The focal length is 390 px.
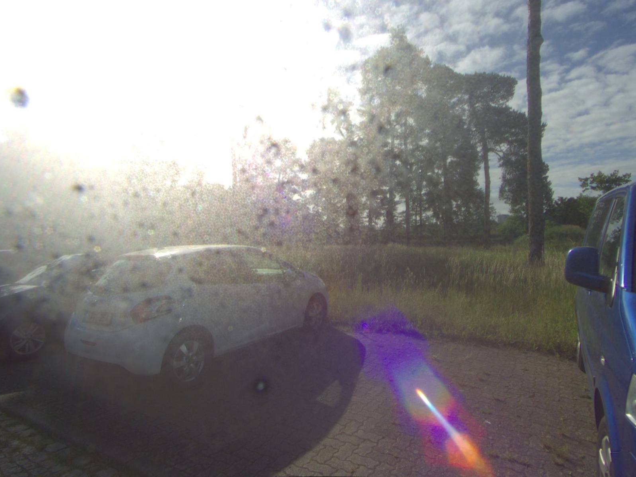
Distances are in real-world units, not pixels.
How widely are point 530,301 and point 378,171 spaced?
53.5 metres

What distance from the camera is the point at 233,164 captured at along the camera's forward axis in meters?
31.8

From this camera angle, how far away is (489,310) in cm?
665

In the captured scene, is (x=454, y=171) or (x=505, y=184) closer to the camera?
(x=505, y=184)

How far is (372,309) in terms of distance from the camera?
22.9 ft

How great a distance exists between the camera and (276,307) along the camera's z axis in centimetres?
535

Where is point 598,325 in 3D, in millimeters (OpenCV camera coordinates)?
(3816, 1140, 5279)

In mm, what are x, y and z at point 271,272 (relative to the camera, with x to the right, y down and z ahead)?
(-652, 467, 5478)

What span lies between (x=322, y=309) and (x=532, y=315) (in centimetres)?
347

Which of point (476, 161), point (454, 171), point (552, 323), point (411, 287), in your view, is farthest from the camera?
point (454, 171)

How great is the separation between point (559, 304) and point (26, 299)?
8041 mm

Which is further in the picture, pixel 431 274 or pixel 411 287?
pixel 431 274

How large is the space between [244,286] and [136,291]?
4.28ft

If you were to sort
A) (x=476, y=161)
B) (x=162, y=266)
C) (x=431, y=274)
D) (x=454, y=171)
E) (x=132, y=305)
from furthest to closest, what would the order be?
(x=454, y=171)
(x=476, y=161)
(x=431, y=274)
(x=162, y=266)
(x=132, y=305)

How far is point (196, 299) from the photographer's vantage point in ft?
13.9

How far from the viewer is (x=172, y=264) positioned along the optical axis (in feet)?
13.8

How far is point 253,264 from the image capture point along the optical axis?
5161 millimetres

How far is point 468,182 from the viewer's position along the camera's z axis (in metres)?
41.9

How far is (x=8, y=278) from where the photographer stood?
21.1 ft

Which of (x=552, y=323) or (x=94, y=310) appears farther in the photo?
(x=552, y=323)

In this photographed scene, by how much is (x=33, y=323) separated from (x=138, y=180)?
107 feet

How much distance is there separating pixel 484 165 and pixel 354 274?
37649mm

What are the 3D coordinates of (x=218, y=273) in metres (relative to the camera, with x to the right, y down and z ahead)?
(-1.17, 0.40, 4.59)
